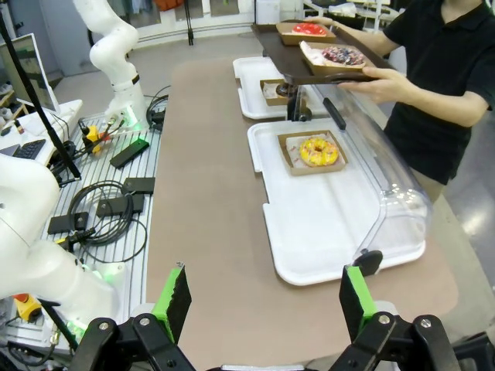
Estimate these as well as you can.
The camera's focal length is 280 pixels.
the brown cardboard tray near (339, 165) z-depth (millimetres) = 629
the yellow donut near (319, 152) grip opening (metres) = 0.09
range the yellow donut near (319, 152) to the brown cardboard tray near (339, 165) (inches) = 2
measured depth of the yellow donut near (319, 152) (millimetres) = 649
